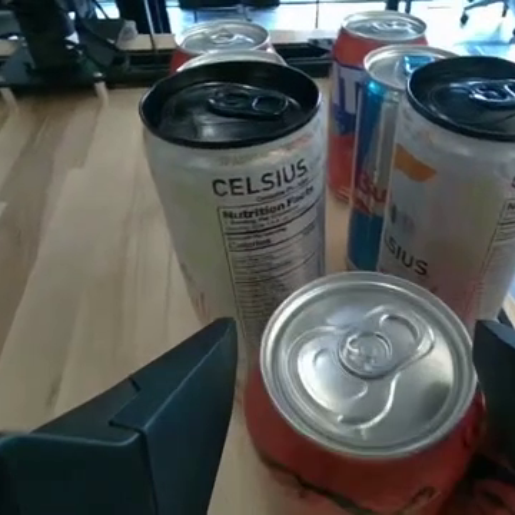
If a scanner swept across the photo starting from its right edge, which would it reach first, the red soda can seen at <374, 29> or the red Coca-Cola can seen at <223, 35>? the red soda can
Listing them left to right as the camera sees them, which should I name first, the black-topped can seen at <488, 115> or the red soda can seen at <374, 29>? the red soda can
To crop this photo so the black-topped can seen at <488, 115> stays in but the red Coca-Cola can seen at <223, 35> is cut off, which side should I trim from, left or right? left
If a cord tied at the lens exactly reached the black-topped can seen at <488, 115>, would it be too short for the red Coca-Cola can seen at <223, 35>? yes
